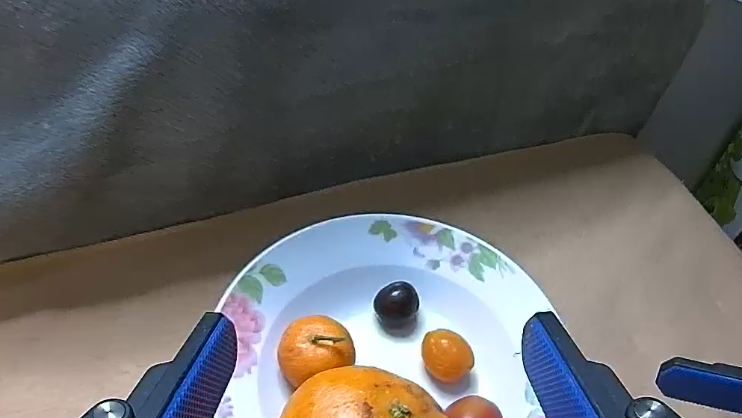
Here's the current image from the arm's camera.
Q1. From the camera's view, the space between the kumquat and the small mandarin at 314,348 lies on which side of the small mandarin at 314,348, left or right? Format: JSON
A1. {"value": "right"}

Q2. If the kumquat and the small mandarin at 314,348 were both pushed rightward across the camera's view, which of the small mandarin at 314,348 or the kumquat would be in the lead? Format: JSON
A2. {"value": "the kumquat"}

